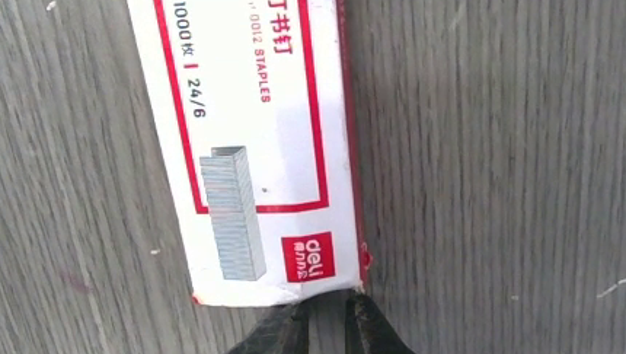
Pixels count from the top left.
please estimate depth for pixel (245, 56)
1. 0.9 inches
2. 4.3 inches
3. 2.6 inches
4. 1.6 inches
2
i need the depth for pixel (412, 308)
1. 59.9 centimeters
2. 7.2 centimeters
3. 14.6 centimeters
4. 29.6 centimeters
3
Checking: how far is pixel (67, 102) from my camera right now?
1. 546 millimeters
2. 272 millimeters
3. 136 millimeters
3
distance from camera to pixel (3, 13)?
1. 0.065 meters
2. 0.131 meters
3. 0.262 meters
2
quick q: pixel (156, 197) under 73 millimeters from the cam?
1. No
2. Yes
1
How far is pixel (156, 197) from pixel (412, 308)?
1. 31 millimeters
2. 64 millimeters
2
